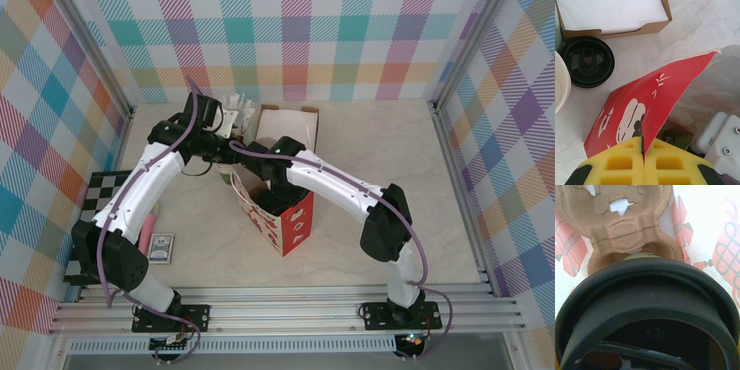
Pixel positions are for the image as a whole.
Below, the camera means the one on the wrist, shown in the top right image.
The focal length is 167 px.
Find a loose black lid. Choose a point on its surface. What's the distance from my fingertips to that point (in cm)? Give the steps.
Where the fingertips would meet: pixel (644, 146), depth ≈ 9.3 cm
Loose black lid: pixel (587, 61), depth ≈ 29.9 cm
Ahead = object depth − fingertip depth = 29.9 − 9.3 = 20.6 cm
Right of the fingertips ≈ -10.0 cm
Down from the fingertips ≈ -7.6 cm
Distance = √(ahead² + right² + down²) = √(20.6² + (-10.0)² + (-7.6)²) = 24.1 cm
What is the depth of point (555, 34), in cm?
23.4
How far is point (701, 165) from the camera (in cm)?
6.3
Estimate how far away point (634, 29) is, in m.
0.326
